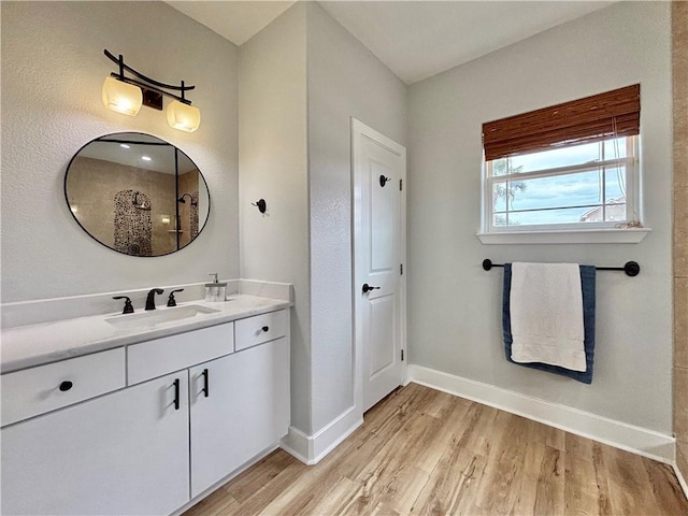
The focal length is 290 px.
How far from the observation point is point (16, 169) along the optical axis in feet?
4.13

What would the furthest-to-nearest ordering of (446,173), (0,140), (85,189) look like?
(446,173), (85,189), (0,140)

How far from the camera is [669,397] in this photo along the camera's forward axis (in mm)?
1628

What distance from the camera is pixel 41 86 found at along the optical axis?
1318 millimetres

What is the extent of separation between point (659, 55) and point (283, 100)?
2129 millimetres

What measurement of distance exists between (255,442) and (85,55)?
215cm

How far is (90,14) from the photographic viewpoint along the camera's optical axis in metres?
1.45

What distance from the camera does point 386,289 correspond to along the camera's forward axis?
7.64 feet

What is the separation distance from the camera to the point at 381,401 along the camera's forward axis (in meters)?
2.30

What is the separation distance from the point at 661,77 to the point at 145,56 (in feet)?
9.46

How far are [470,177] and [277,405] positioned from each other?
82.6 inches

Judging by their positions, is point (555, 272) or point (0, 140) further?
point (555, 272)

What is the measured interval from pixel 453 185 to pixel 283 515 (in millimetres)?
2345

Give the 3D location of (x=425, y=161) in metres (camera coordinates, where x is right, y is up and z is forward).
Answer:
(0.70, 0.83, 2.48)

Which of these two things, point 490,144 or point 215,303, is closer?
point 215,303

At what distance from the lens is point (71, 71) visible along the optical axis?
1395 millimetres

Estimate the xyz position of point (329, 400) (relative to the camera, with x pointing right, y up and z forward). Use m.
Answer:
(-0.09, -0.88, 1.78)

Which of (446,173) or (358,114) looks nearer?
(358,114)

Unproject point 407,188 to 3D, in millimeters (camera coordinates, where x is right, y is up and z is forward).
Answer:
(570, 618, 2572)

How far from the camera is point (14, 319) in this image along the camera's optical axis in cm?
124

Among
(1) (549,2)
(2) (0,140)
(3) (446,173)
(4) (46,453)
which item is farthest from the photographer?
(3) (446,173)

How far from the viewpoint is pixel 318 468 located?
1606mm

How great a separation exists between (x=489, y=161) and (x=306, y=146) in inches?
57.1
